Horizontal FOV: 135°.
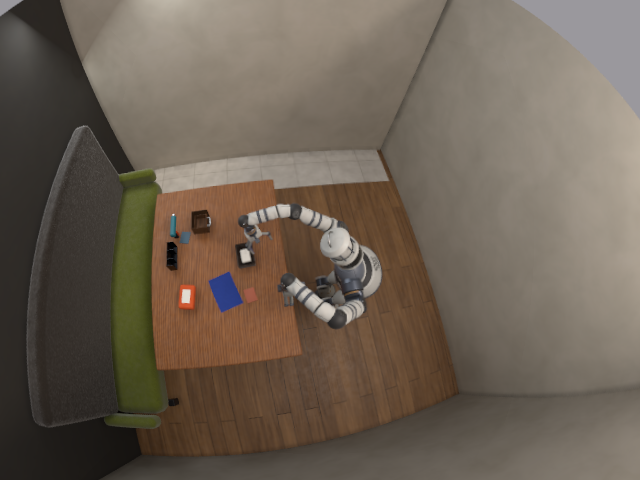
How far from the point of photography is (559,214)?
3.770 feet

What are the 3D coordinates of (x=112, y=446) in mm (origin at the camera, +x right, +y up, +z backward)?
(-1542, -1534, -1179)

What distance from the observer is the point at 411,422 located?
1815 mm

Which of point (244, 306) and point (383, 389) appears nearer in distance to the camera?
point (244, 306)

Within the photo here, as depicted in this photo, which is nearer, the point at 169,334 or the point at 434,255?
the point at 169,334

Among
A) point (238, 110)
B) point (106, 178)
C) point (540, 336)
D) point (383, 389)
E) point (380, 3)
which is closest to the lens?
point (540, 336)

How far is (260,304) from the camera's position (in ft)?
5.132

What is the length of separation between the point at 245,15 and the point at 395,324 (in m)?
2.886

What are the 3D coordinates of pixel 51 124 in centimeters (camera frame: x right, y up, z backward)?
(-180.9, 77.8, -107.2)

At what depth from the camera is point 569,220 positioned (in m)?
1.083

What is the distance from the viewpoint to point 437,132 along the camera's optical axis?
217.2cm

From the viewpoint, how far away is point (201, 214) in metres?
1.712

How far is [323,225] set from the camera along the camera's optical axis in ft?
4.861

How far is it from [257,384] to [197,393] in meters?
0.531

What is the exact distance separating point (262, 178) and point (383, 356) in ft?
7.093

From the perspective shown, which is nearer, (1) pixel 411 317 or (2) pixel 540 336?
(2) pixel 540 336

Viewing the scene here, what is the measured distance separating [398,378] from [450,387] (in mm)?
594

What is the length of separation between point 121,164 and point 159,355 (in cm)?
206.8

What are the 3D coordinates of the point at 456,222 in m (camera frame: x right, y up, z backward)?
(1.171, 0.150, -2.136)

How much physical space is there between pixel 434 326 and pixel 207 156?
299.5cm

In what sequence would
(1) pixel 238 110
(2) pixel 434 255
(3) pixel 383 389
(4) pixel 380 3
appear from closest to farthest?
(4) pixel 380 3 → (3) pixel 383 389 → (1) pixel 238 110 → (2) pixel 434 255

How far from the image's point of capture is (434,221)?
8.044 feet

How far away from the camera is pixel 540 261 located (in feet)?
4.336
